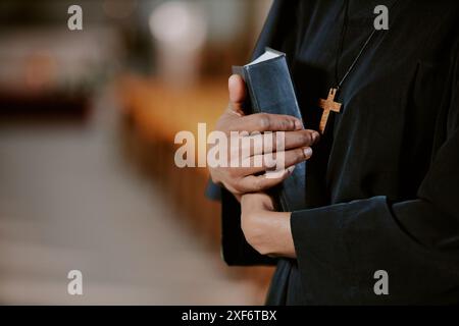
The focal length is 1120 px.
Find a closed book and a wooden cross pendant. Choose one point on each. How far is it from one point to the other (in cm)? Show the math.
Closed book: pixel (275, 101), depth ~ 121.4 cm
Wooden cross pendant: pixel (328, 108), depth ~ 122.5 cm
Offset across the image ~ 5.9 cm
Depth offset = 122.5 - 121.4 = 1.1 cm
Distance = sqrt(offset across the image**2 + depth offset**2) = sqrt(5.9**2 + 1.1**2) = 6.0 cm
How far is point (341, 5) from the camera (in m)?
1.277
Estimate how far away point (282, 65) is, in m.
1.200
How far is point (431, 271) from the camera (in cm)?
109.9
